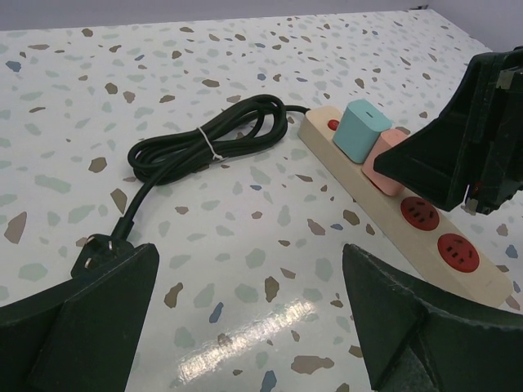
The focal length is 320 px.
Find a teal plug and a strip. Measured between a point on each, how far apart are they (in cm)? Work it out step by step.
Teal plug: pixel (363, 131), depth: about 28.5 cm
Strip: pixel (481, 286), depth: about 25.6 cm
Offset across the image: about 15.9 cm
Depth offset = 28.5 - 25.6 = 2.9 cm
Distance = sqrt(offset across the image^2 + depth offset^2) = sqrt(15.9^2 + 2.9^2) = 16.2 cm
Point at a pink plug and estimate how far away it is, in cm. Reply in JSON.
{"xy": [375, 175], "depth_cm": 28.7}
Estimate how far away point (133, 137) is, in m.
0.314
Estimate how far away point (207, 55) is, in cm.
42.4
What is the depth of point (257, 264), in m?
0.260
